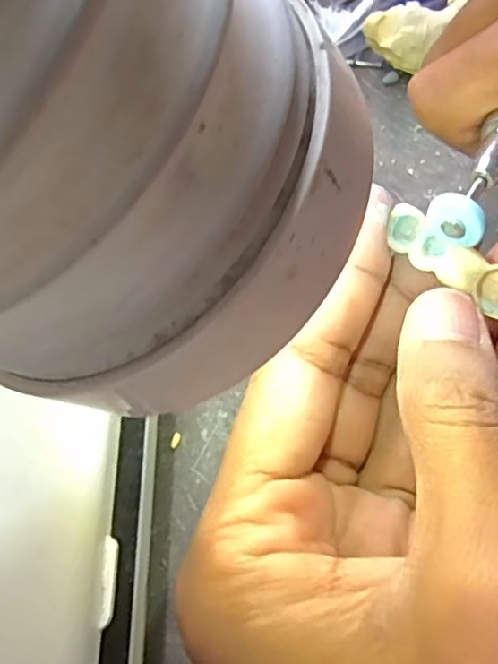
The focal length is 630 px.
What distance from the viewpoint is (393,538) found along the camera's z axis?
0.137 metres

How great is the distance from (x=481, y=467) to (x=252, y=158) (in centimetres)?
6.9

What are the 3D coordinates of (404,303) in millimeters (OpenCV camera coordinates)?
(36, -7, 144)

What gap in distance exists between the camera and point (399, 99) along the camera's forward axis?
224mm

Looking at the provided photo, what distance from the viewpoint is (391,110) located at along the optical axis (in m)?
0.222

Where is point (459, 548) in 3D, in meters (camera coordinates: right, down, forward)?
(0.032, 0.031, 0.098)

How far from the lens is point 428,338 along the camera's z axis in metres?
0.126

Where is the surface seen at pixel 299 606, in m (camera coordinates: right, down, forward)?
(0.009, 0.042, 0.112)

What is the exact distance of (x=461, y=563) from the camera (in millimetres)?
97

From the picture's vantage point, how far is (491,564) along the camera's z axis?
0.312ft

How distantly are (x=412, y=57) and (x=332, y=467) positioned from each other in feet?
0.486

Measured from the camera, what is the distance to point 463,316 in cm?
12.6

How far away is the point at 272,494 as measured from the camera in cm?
12.3

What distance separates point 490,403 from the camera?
0.371 feet
